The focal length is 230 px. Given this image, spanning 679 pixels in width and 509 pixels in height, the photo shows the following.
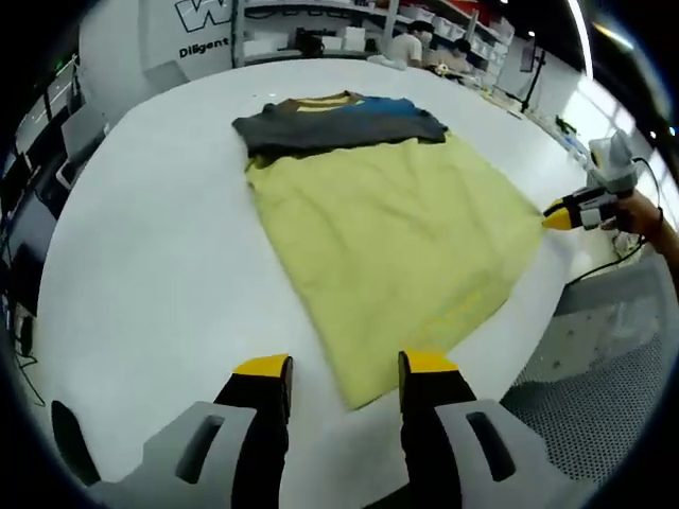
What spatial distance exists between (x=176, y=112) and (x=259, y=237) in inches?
18.84

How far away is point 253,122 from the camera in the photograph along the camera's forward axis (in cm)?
26.0

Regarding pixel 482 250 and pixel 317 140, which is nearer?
pixel 482 250

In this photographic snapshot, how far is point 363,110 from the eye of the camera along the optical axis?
1.029 feet

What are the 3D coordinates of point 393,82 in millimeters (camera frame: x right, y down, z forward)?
(155, -548, 549)

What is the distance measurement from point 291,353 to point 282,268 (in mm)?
59

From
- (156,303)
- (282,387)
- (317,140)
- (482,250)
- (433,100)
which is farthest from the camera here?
(433,100)

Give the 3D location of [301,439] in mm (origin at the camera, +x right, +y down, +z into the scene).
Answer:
(-24, 106, 95)

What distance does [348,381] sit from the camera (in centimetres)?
11.7

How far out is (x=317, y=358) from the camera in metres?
0.124

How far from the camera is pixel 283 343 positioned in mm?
127

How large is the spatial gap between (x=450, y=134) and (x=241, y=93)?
0.456 meters

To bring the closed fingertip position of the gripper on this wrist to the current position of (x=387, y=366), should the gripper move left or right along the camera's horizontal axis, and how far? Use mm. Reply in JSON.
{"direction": "right", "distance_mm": 29}

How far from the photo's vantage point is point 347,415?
0.106 metres

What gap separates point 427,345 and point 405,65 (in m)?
1.175

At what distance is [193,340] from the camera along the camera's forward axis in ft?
0.382

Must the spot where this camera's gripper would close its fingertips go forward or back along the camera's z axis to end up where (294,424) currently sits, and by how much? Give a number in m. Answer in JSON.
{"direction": "back", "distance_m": 0.025}

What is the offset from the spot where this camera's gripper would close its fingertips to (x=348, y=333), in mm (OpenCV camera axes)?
(5, -2, 9)

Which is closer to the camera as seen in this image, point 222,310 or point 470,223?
point 222,310

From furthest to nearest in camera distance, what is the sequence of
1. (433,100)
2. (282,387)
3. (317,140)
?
1. (433,100)
2. (317,140)
3. (282,387)

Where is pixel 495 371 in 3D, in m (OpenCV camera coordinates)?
(0.114, 0.088, 0.124)

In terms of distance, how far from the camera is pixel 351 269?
0.520 feet

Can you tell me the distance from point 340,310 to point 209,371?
96 mm

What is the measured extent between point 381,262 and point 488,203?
0.177m

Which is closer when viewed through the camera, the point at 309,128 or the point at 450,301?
the point at 450,301

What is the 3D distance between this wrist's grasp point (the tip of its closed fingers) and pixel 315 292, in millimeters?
38

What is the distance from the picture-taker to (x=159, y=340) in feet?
0.361
